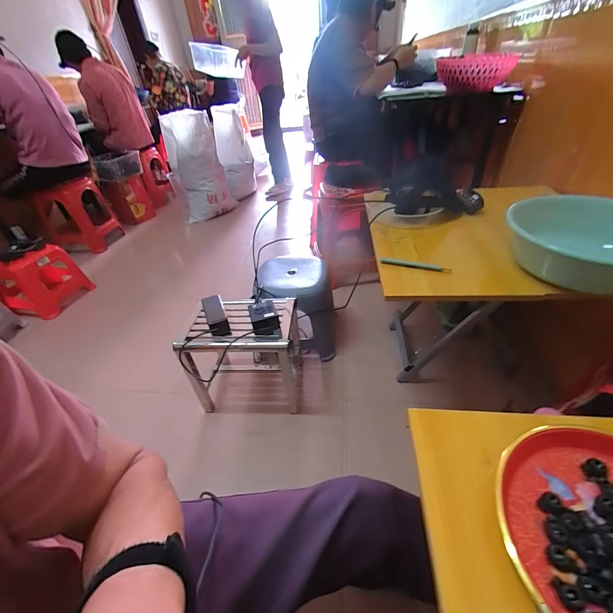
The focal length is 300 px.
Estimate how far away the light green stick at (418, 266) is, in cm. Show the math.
Edge pixels: (379, 260), (447, 270)
True size ≈ 15.5 cm
Size in pixels = √((447 − 379)² + (270 − 260)²) = 69 px
Depth = focal length × true size ÷ size in pixels = 300 × 15.5 ÷ 69 = 67.4 cm
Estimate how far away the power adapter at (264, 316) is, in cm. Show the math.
Edge pixels: (265, 300), (265, 336)
True size ≈ 10.1 cm
Size in pixels = 336 − 300 = 36 px
Depth = focal length × true size ÷ size in pixels = 300 × 10.1 ÷ 36 = 84.2 cm
